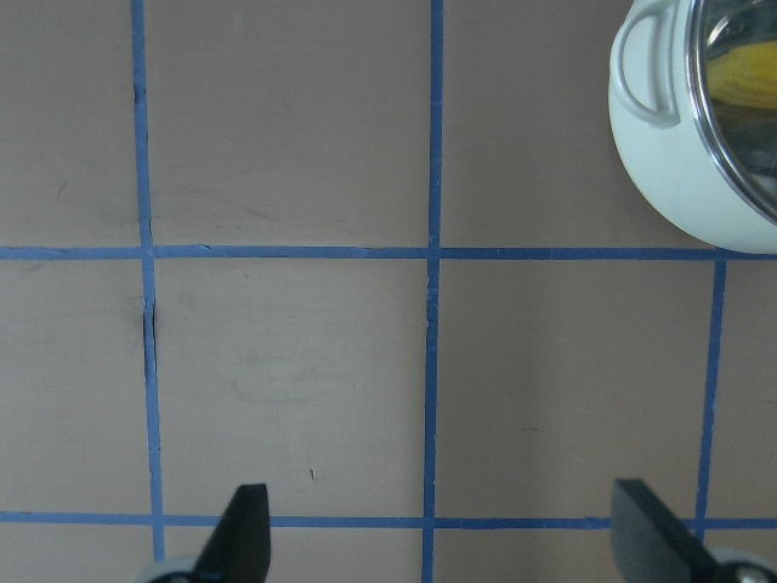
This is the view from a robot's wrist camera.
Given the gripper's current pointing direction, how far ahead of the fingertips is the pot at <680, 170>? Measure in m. 0.21 m more.
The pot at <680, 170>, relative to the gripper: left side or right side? Looks like right.
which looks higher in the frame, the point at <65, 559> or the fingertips In the frame, the fingertips appear higher than the point at <65, 559>.
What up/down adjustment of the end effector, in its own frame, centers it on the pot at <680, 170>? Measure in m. Go 0.11 m up.
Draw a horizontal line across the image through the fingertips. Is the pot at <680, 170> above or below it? The pot at <680, 170> appears above the fingertips in the image.
